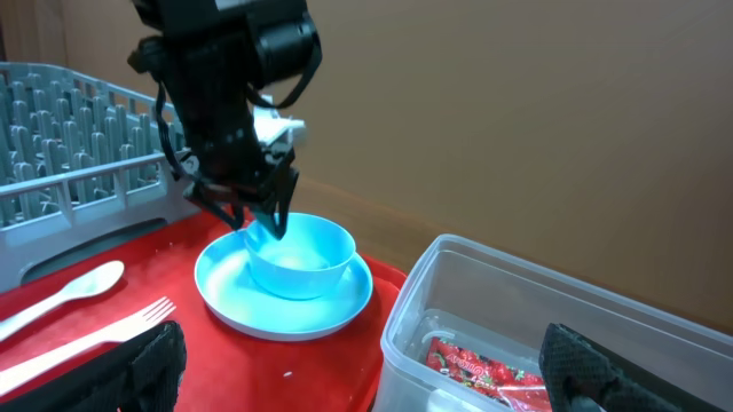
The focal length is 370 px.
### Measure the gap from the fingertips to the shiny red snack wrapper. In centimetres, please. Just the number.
28.5

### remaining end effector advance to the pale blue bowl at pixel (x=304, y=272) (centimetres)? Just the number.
21.8

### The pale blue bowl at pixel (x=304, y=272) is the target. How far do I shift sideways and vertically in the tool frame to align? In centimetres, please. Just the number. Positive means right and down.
[-5.7, 13.2]

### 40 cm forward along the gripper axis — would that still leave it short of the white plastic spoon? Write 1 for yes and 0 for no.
0

